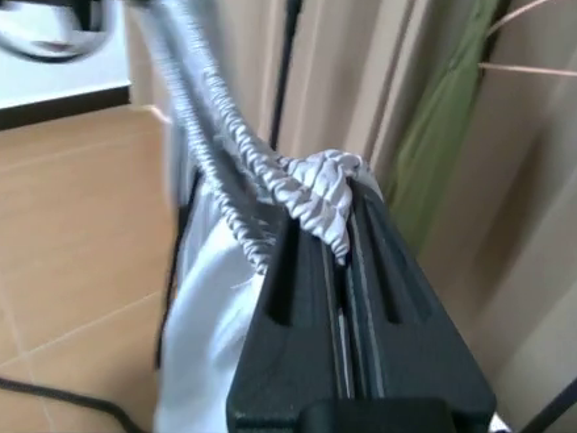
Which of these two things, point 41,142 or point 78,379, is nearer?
point 78,379

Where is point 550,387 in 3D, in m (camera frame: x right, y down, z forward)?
(0.546, 0.357, 0.881)

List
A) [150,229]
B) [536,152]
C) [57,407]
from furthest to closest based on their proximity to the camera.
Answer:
[150,229] > [57,407] > [536,152]

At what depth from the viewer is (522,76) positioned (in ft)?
2.216

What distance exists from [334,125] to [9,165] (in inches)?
51.83

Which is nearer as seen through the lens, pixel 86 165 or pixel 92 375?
pixel 92 375

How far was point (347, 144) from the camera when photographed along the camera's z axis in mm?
962

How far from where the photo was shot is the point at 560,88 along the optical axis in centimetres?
64.1

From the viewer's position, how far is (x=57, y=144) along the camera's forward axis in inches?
67.82

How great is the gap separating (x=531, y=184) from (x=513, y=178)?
0.108 ft

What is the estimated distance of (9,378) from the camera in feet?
3.406

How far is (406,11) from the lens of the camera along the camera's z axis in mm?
759

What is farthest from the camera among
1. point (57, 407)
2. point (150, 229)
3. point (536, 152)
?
point (150, 229)

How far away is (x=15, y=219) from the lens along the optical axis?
141.9cm

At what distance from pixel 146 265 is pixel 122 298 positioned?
125mm

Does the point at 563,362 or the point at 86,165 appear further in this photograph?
the point at 86,165

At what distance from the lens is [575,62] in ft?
2.002

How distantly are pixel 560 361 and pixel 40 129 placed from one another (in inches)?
76.12

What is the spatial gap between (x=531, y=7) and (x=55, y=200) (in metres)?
1.470

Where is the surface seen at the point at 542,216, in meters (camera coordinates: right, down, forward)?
(0.450, 0.000, 0.748)

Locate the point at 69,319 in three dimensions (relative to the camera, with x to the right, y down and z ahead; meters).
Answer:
(-0.584, 0.274, 1.164)

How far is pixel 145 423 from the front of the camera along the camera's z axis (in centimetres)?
98.9

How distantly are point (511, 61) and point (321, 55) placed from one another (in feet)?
1.237
